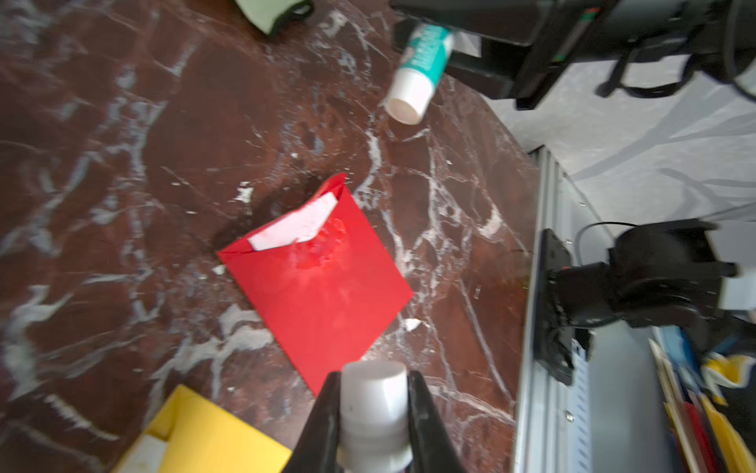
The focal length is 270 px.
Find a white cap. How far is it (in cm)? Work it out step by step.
Position in the image: (410, 92)
Edges: (390, 87), (427, 105)
Size in the image = sqrt((427 - 390)^2 + (105 - 87)^2) = 41 px
Actual size: about 2.2 cm
Depth = focal length * actual size / size in the image = 270 * 2.2 / 41 = 14.5 cm
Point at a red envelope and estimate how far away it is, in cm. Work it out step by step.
Position in the image: (327, 288)
Edges: (267, 324), (382, 245)
Size in the image = sqrt((382 - 267)^2 + (324 - 245)^2) = 140 px
Actual size: about 10.7 cm
Depth = focal length * actual size / size in the image = 270 * 10.7 / 140 = 20.6 cm
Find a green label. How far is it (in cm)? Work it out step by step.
Position in the image: (423, 58)
Edges: (419, 71), (438, 26)
Size in the image = sqrt((438 - 419)^2 + (71 - 26)^2) = 49 px
Actual size: about 2.5 cm
Depth = focal length * actual size / size in the image = 270 * 2.5 / 49 = 13.8 cm
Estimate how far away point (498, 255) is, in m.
0.332
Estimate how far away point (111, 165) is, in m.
0.146
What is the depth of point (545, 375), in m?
0.306
